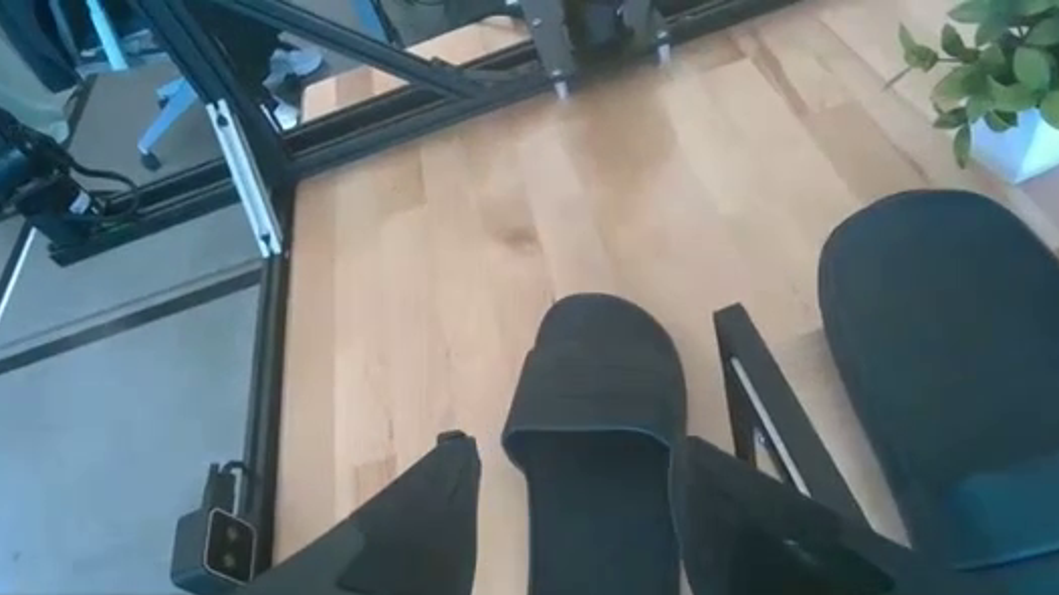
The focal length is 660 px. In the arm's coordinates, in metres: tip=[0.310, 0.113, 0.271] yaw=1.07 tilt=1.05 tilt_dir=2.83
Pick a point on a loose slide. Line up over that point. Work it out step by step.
Loose slide: at (590, 485)
Going straight down, the gripper lands: below the image
Gap right in the image ≈ -0.050 m
Gap up in the image ≈ 0.127 m
Image right, in the arm's axes = (cos(yaw), sin(yaw)) = (cos(1.07), sin(1.07)) = (0.480, 0.877)
Image up, in the arm's axes = (-sin(yaw), cos(yaw)) = (-0.877, 0.480)
Move = gap right × image right + gap up × image up = -0.050 × (0.480, 0.877) + 0.127 × (-0.877, 0.480) = (-0.135, 0.017) m
Goal = tip + move = (0.310, 0.113) + (-0.135, 0.017) = (0.175, 0.130) m
Length of the move = √((-0.135)² + 0.017²) = 0.136 m
Lined up already (within 0.02 m)? 0.136 ≥ 0.02, so no
